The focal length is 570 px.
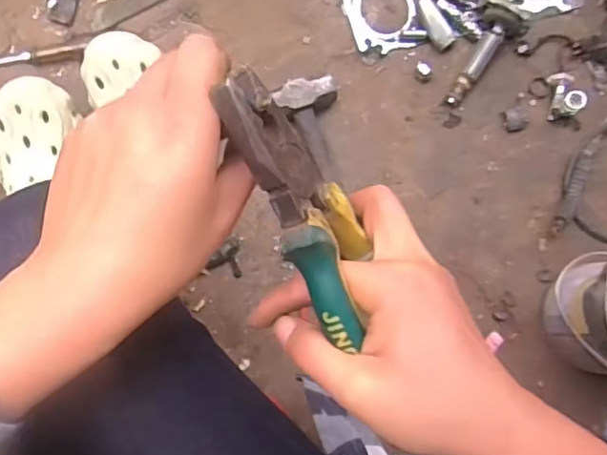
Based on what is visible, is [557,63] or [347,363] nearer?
[347,363]

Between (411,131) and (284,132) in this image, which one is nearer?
(284,132)

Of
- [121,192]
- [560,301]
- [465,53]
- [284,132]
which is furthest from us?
[465,53]

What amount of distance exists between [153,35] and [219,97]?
2.098ft

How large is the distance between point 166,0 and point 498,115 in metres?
0.480

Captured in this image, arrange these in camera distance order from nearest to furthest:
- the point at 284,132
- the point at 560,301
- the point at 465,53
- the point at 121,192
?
the point at 121,192, the point at 284,132, the point at 560,301, the point at 465,53

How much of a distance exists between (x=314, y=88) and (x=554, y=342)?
46.4 cm

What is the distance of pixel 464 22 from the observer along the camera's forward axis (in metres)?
0.822

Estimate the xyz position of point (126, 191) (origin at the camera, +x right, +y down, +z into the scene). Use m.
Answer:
(-0.073, -0.014, 0.234)

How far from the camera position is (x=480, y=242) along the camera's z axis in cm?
82.2

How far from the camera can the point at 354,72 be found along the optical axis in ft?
2.702

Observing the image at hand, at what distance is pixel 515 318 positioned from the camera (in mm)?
804

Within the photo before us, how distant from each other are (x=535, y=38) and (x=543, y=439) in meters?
0.692

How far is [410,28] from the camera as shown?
82.3 centimetres

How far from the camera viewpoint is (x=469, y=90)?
81.5 centimetres

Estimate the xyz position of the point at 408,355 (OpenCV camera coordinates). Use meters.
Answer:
(0.045, 0.056, 0.246)

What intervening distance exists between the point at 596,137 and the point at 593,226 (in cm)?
11.9

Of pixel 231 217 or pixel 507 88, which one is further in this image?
pixel 507 88

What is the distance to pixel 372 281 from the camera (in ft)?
0.852

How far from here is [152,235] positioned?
235 mm

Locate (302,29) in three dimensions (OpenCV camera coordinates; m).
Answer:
(-0.004, -0.269, 0.822)

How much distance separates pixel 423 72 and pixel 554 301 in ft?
1.163

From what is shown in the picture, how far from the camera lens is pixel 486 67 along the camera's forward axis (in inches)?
32.50
